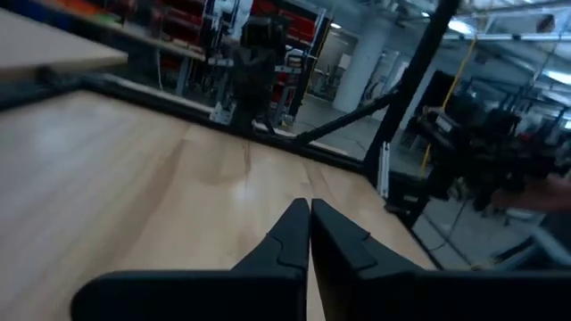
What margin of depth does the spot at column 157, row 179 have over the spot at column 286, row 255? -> 35.5 cm
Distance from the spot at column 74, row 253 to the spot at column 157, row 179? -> 16.7 cm
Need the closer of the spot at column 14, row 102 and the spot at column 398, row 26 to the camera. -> The spot at column 14, row 102
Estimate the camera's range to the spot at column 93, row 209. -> 32.3 cm
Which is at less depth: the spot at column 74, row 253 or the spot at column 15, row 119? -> The spot at column 74, row 253
